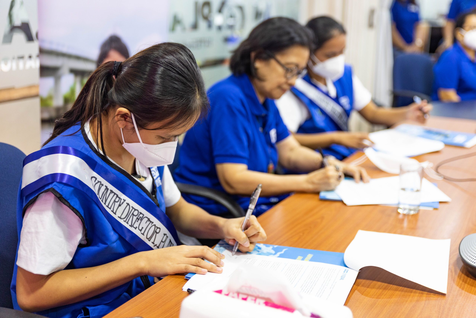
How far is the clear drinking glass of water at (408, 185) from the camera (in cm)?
141.5
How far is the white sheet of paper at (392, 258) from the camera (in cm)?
103.7
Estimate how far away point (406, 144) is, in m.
2.078
